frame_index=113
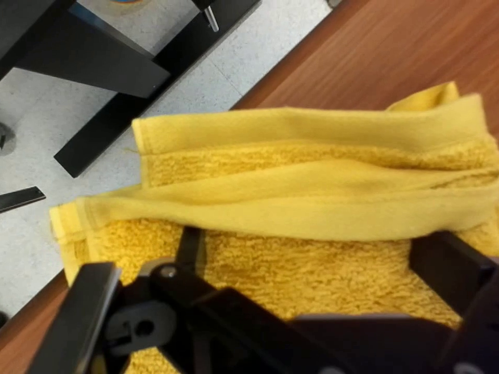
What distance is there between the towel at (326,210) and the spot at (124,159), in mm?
850 millimeters
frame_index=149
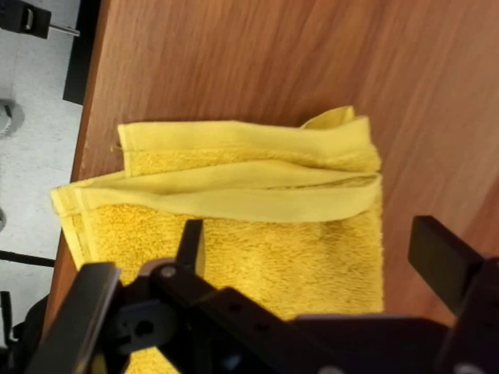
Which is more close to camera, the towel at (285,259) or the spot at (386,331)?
The spot at (386,331)
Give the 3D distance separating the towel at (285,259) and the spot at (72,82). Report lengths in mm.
846 millimeters
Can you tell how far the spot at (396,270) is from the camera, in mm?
246 millimeters
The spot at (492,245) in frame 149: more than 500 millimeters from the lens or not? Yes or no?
No
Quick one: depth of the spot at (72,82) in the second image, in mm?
881 millimeters
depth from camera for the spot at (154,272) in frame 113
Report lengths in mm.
116 millimeters
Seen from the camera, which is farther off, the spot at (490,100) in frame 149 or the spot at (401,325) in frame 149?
The spot at (490,100) in frame 149
